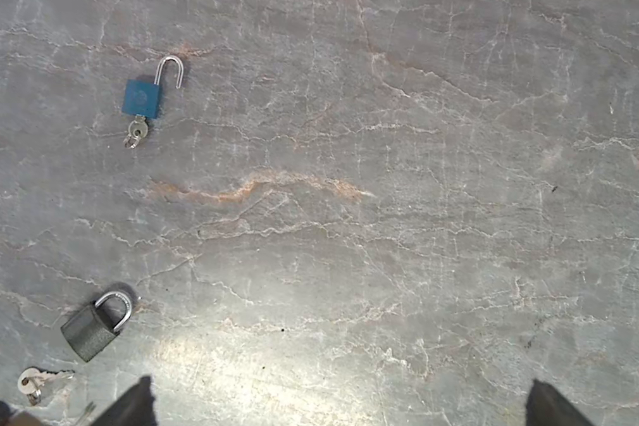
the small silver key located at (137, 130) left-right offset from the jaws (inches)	6.0 to the left
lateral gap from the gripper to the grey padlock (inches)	7.3 to the left
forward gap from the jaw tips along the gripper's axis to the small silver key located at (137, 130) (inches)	9.7
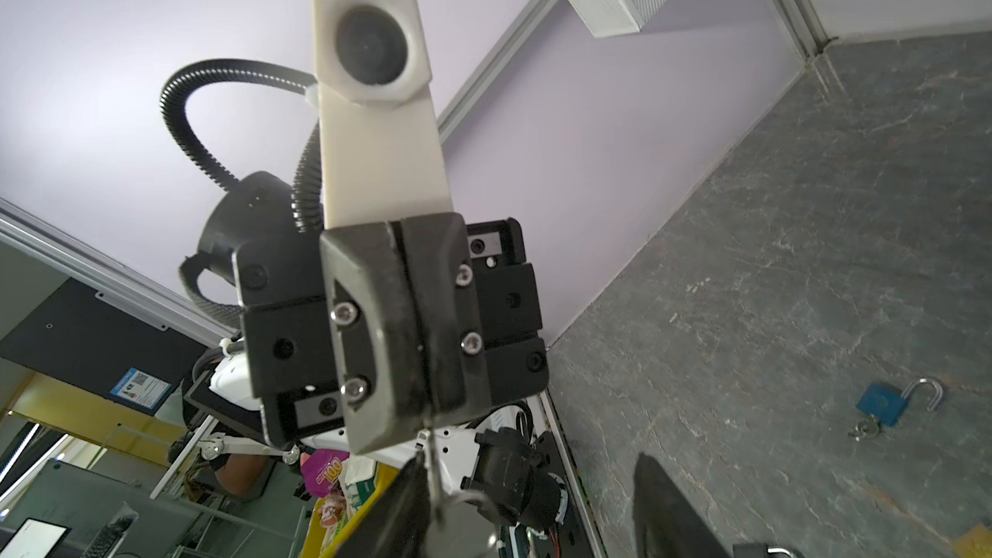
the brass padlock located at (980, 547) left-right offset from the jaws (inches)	11.4 to the right
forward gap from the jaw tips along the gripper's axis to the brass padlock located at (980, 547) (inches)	3.1
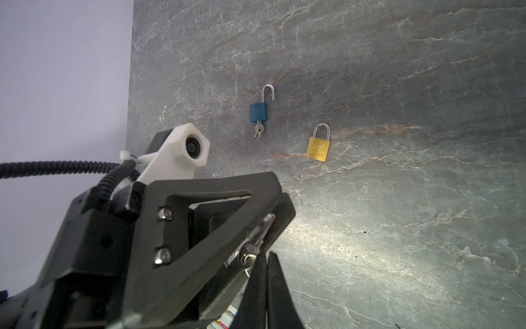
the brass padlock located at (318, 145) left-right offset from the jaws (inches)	2.6 to the right
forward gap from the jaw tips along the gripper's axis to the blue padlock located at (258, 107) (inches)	8.2
